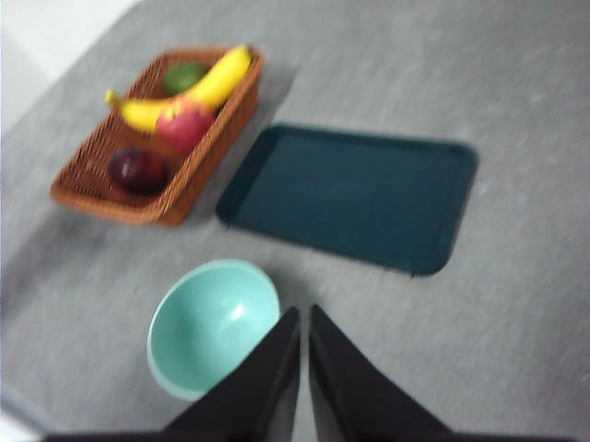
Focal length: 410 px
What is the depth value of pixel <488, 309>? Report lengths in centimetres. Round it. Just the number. 35
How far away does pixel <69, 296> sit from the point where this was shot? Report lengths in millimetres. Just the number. 493
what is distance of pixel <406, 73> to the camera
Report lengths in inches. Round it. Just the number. 21
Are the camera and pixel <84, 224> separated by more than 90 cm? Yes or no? No.
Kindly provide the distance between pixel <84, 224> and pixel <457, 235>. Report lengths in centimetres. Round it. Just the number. 47
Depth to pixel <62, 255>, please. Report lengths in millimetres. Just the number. 535
